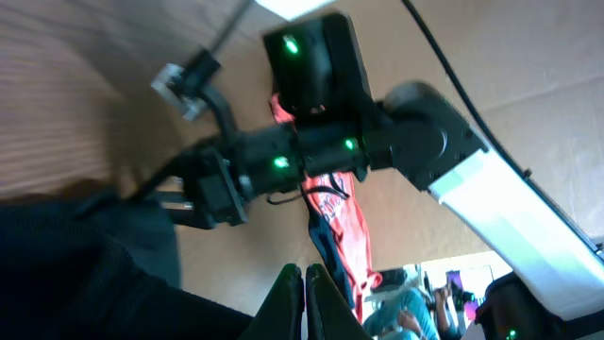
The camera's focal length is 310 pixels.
From the viewpoint of this shot, is pixel [422, 292] under 1 metre away?
Nope
From the viewpoint of this shot, is pixel [565, 128] under 1 metre away?
Yep
From the viewpoint of this shot, is pixel [400, 49] under 0.62 metres away?
Nope
From the viewpoint of this shot, is pixel [405, 54] under 1 metre away?
Yep
From the viewpoint of this shot, is pixel [307, 99] under 0.3 metres away?
Yep
From the viewpoint of this shot, is pixel [236, 222] under 0.4 metres away?
Yep
